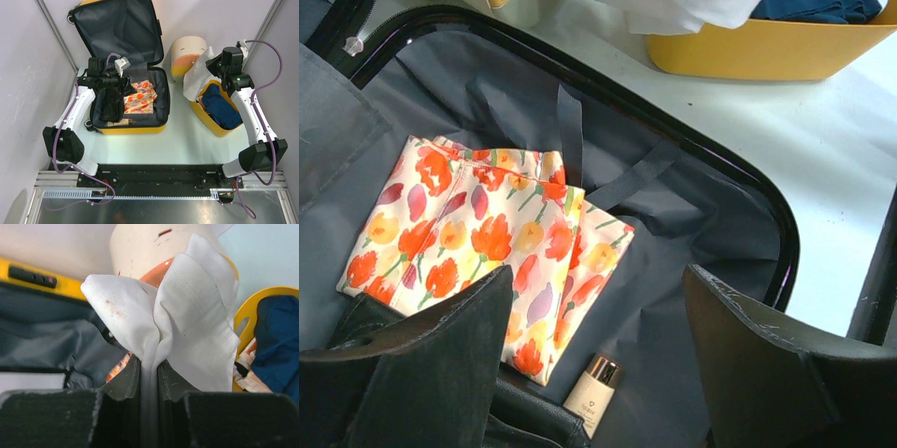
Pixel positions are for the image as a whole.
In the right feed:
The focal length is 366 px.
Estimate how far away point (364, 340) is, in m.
0.076
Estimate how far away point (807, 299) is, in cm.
42.9
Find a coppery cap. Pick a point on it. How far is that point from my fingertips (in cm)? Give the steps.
Where the fingertips would meet: at (599, 267), depth: about 14.9 cm
Coppery cap: at (605, 369), depth: about 34.6 cm
Ahead = object depth - fingertip depth = 34.6 - 14.9 = 19.7 cm
Right of the fingertips: about 0.2 cm
Down from the fingertips: about 12.2 cm
Straight-line distance = sqrt(ahead^2 + right^2 + down^2) = sqrt(19.7^2 + 0.2^2 + 12.2^2) = 23.2 cm
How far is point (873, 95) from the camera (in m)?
0.520
